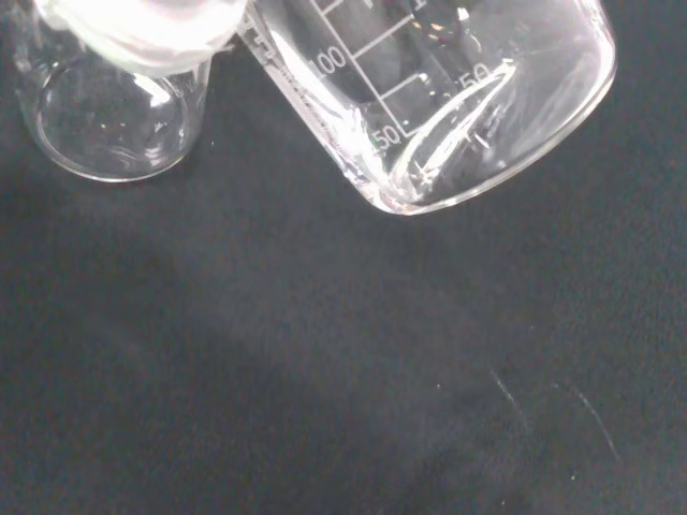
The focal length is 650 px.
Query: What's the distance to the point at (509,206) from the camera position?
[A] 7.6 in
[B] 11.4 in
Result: [B]
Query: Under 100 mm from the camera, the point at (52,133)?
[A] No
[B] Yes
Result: [A]
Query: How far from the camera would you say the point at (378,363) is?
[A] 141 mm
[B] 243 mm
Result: [B]
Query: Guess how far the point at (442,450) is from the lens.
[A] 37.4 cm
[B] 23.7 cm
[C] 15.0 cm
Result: [B]
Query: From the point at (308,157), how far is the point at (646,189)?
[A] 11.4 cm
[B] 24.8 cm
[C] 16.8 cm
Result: [C]
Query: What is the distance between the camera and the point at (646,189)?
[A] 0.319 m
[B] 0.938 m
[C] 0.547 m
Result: [A]
